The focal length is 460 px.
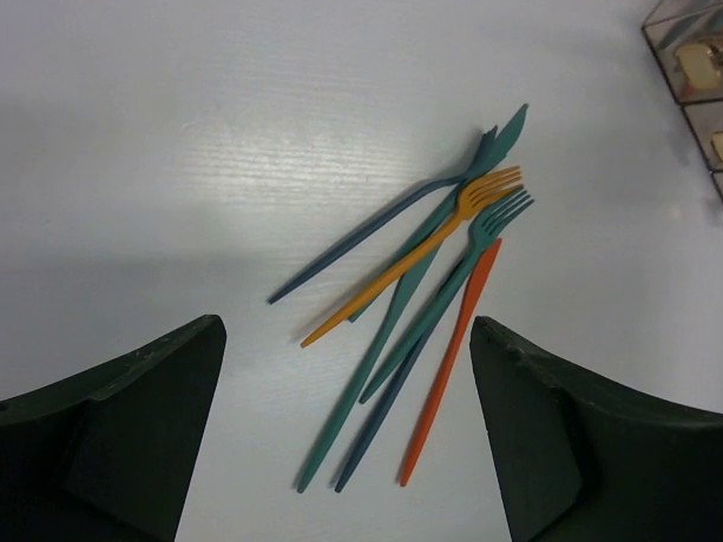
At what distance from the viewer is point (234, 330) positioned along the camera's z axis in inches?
10.09

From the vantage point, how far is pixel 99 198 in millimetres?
217

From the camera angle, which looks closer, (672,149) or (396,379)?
(396,379)

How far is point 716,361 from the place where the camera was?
472 millimetres

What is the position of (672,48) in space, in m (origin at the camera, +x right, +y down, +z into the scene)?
(0.230, -0.164, 0.337)

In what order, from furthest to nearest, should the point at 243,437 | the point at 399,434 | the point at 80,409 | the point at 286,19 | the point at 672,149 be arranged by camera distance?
the point at 672,149, the point at 399,434, the point at 243,437, the point at 286,19, the point at 80,409

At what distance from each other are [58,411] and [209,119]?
188 mm

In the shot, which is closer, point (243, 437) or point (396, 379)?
point (243, 437)

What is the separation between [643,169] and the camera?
0.37m

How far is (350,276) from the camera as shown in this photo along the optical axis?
0.917 feet

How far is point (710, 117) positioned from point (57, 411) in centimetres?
45.7

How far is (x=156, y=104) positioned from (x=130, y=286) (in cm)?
9.0

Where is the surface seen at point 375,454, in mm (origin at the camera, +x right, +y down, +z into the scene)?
(10, 125, 313)

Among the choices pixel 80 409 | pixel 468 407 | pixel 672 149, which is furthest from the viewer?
pixel 672 149

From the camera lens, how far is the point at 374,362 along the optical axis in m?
0.29

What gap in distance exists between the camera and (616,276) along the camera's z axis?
38.1 cm

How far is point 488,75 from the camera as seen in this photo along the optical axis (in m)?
0.29

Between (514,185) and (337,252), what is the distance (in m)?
0.14

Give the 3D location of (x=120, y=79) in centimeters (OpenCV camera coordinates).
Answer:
(-11.1, -8.9, 21.2)

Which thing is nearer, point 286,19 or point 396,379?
point 286,19

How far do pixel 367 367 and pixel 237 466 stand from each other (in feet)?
0.32

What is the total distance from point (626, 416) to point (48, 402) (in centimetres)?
9.4

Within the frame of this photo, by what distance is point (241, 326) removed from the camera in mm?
257
